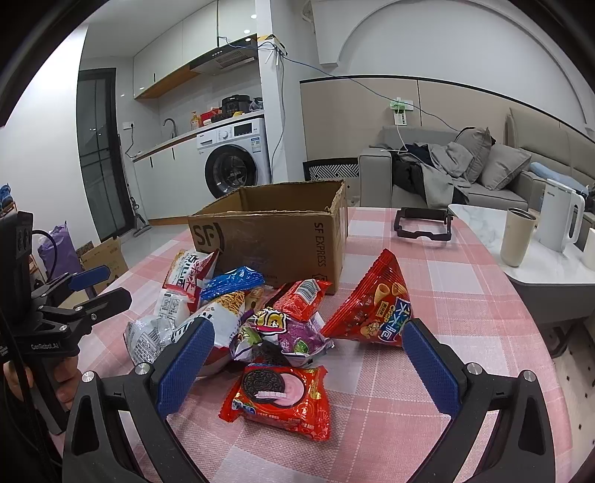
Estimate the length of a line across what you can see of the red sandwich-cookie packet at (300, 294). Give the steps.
Actual size ≈ 3.3 cm
Endpoints: (290, 288), (318, 304)
Apparent size = √((318 − 290)² + (304 − 288)²) = 32 px
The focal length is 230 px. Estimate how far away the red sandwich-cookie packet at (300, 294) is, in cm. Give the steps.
Depth = focal length × actual size ÷ apparent size = 230 × 3.3 ÷ 32 = 23.7 cm
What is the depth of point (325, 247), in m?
0.24
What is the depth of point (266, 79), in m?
1.32
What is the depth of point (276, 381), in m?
0.15
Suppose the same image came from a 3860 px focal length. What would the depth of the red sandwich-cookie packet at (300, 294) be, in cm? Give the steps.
Depth = focal length × actual size ÷ apparent size = 3860 × 3.3 ÷ 32 = 398.1 cm
